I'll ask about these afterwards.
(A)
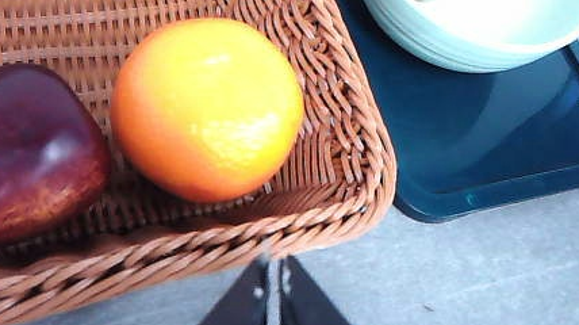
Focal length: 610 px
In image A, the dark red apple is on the left.
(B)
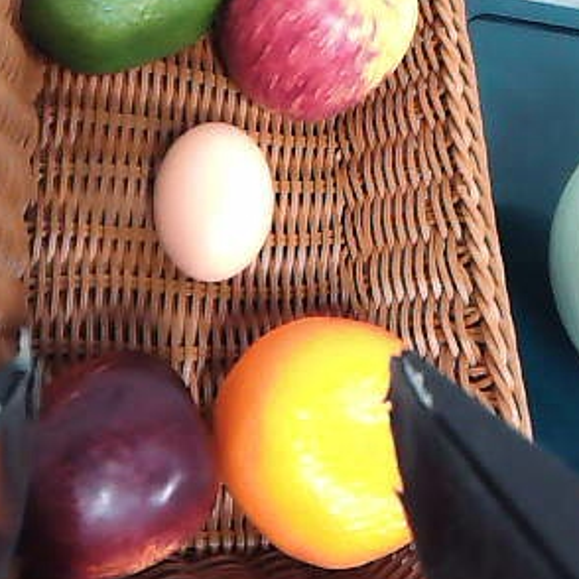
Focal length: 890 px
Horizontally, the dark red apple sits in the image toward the left.
